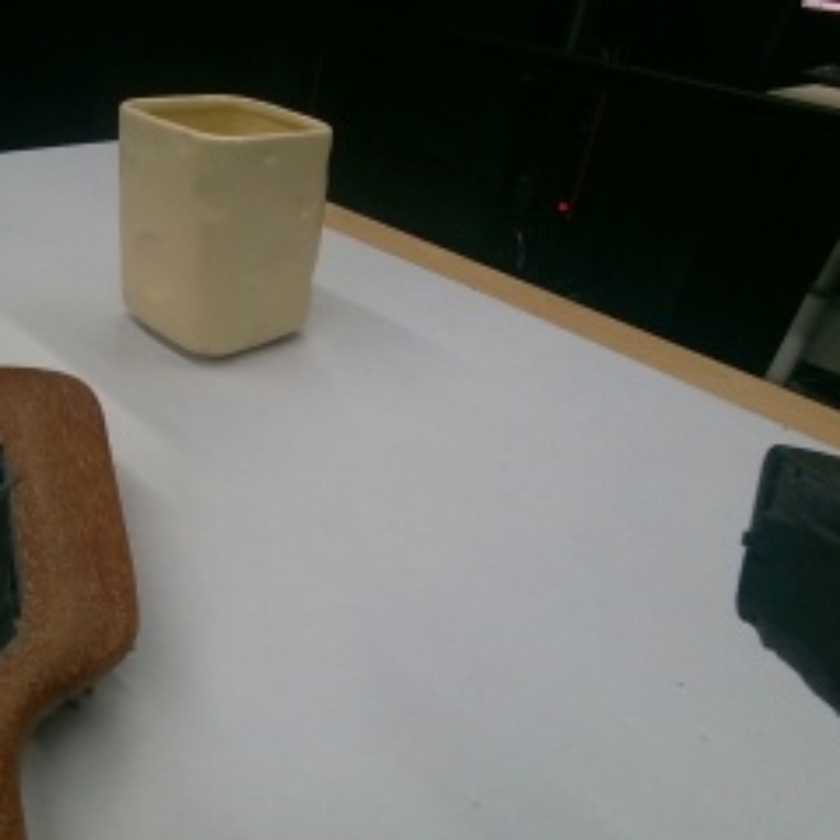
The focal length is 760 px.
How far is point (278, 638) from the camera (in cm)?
23.8
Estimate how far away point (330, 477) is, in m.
0.313
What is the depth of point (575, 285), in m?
1.903
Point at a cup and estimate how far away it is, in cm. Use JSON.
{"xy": [225, 155], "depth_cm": 32.3}
